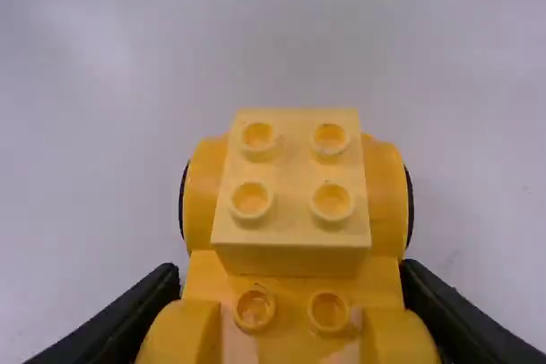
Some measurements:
* **tool tip to the pale yellow block at [290, 152] along axis:** 6mm
* **the pale yellow block at [290, 152] vertical offset from gripper line, end-effector frame:** 36mm up
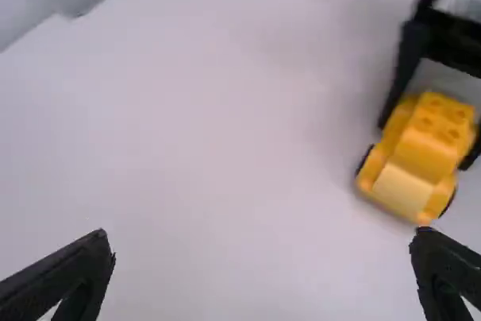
* **tool tip to the yellow block along axis:** 95mm
